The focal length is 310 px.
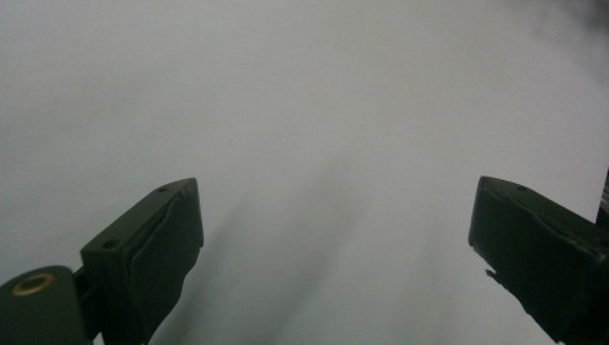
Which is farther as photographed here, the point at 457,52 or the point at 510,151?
the point at 457,52

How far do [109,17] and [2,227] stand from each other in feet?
0.364

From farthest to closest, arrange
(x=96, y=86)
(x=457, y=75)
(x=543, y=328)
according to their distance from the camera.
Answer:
(x=457, y=75) → (x=96, y=86) → (x=543, y=328)

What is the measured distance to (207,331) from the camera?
0.367 ft

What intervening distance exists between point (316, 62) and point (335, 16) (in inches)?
1.82

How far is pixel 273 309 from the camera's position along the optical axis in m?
0.120

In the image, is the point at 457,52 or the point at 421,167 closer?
the point at 421,167

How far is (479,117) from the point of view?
19.7 cm

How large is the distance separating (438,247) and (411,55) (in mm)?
127

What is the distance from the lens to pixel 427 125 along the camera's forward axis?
0.182 m

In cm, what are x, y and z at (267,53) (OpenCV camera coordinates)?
(-2.1, -6.7, 17.5)

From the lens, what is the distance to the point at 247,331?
11.5 cm

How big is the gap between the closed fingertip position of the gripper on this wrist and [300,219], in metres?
0.031

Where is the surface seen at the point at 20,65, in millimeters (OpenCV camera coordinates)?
(-125, -47, 137)

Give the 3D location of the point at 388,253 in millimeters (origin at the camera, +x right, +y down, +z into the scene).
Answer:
(38, 37, 142)

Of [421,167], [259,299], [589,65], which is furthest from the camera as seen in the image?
[589,65]

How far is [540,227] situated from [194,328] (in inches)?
4.35

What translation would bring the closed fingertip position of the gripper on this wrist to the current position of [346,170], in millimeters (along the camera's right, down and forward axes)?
(11, -9, 42)

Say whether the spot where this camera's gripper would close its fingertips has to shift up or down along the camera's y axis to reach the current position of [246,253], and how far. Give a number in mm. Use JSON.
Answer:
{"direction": "down", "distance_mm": 25}

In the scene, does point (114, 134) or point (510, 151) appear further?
point (510, 151)

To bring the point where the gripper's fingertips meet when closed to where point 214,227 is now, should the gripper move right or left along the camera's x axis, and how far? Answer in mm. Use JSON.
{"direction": "left", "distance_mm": 47}

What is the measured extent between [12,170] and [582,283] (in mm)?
177

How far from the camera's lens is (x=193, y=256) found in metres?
0.089

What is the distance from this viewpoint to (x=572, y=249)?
0.205 ft

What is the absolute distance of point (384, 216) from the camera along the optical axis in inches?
5.90

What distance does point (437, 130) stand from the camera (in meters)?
0.183

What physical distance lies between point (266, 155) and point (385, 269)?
0.075 metres
